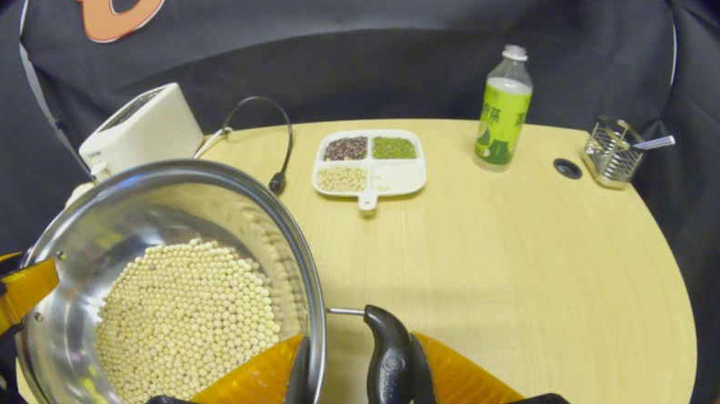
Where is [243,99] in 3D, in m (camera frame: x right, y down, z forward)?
(-0.248, -0.256, 0.563)

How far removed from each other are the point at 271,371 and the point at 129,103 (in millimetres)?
553

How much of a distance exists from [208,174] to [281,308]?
0.386ft

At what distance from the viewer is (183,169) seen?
0.629 feet

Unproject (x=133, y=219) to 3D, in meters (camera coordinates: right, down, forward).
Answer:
(-0.198, 0.012, 0.201)

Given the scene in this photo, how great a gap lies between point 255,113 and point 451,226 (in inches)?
19.05

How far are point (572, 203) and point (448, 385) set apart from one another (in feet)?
1.342

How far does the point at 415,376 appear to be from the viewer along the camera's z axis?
0.327ft

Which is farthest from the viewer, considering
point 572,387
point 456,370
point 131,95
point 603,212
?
point 131,95

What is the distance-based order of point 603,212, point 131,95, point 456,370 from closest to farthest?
point 456,370 < point 603,212 < point 131,95

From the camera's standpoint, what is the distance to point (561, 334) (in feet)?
0.740

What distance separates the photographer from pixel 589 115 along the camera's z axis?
58.1 centimetres

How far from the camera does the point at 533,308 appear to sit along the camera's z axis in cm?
25.5

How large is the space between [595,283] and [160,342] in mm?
456

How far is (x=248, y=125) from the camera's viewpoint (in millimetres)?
594

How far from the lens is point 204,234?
21.9cm

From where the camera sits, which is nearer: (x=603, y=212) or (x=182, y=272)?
(x=182, y=272)

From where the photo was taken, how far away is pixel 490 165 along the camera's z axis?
16.26 inches

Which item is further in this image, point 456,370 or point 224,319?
point 224,319

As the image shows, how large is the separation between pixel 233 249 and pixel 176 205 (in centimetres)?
6.6

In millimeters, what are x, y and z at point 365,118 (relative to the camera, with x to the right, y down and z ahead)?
(13, -210, 625)

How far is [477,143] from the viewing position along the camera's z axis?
1.368 ft

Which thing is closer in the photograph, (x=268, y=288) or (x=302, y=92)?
(x=268, y=288)
